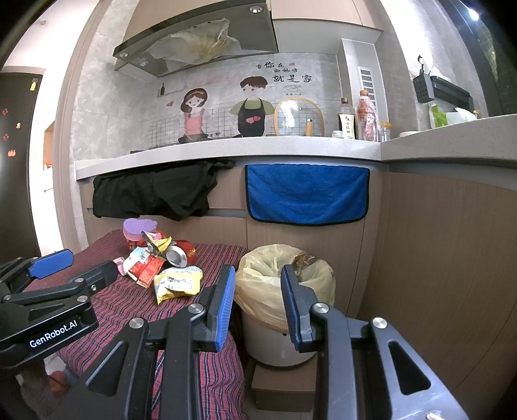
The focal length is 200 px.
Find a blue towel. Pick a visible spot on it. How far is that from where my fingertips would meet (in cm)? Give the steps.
Where the fingertips would meet: pixel (259, 273), depth ≈ 12.9 cm
Blue towel: pixel (293, 194), depth ≈ 54.3 cm
Ahead = object depth − fingertip depth = 54.3 − 12.9 = 41.4 cm
Right of the fingertips ≈ 9.9 cm
Down from the fingertips ≈ -10.3 cm
Distance = √(ahead² + right² + down²) = √(41.4² + 9.9² + (-10.3)²) = 43.8 cm
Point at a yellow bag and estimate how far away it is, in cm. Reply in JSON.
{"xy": [257, 295], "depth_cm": 38.2}
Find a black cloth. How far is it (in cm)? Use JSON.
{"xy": [174, 191], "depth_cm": 57.9}
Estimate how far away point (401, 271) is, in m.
0.370
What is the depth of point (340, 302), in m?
0.614
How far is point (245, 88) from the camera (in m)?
1.007
